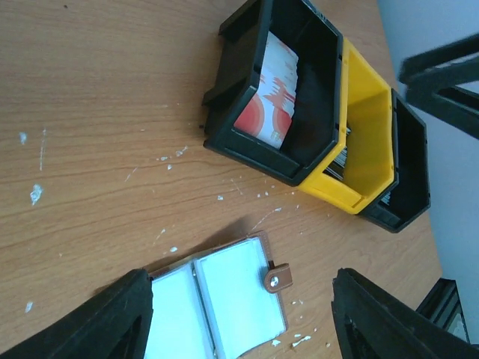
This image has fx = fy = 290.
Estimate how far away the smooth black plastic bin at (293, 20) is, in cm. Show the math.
Actual size ~ 13.4 cm
Edge pixels: (211, 88), (338, 94)
Size in the image = sqrt((338 - 211)**2 + (94 - 88)**2) = 127 px
Distance = focal length * actual size / size in the image = 290 * 13.4 / 127 = 30.6 cm
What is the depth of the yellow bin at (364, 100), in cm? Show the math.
Actual size ~ 18.3 cm
Edge pixels: (339, 206), (378, 74)
Size in the image = sqrt((378 - 339)**2 + (206 - 74)**2) = 138 px
Distance = focal length * actual size / size in the image = 290 * 18.3 / 138 = 38.5 cm
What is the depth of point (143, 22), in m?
0.263
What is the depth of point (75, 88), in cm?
21.8
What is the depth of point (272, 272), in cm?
27.2
